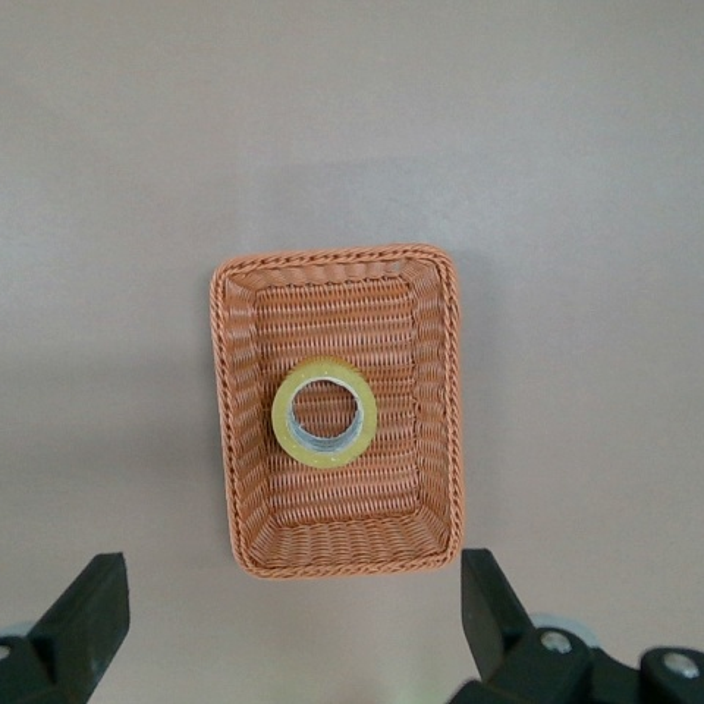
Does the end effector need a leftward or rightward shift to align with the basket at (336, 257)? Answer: Right.
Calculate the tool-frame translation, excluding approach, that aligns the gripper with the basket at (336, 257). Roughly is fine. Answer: 1 in to the right and 4 in up.
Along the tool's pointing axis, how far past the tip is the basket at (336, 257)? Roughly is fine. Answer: 17 in.
